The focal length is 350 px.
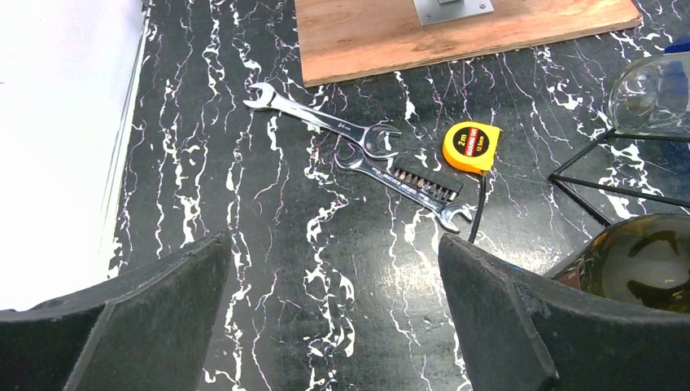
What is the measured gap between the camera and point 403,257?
373mm

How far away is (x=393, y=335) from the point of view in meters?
0.344

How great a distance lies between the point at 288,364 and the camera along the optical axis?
34.6cm

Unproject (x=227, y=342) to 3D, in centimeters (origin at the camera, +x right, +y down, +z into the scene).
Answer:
(-11.5, 14.8, 36.1)

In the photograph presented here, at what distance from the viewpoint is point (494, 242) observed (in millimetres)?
366

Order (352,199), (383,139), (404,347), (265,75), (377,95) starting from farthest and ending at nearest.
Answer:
(265,75)
(377,95)
(383,139)
(352,199)
(404,347)

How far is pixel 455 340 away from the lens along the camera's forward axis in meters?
0.335

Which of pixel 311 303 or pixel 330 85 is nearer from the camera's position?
pixel 311 303

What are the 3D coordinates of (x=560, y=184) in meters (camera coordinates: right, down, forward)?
(0.240, -0.016, 0.378)

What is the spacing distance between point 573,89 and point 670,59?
9.0 centimetres

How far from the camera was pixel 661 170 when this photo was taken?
373 mm

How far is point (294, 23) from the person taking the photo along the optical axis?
1.746 feet

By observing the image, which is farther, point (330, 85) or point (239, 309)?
point (330, 85)

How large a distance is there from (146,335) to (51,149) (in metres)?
0.472

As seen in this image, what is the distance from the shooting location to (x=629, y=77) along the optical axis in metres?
0.375

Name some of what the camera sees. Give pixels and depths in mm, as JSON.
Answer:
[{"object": "wine rack", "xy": [620, 191], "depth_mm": 369}, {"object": "wrenches", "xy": [325, 120], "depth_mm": 452}, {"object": "wine bottle", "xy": [643, 261], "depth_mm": 166}]

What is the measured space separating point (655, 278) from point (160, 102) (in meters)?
0.558

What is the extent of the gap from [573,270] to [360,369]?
8.49 inches
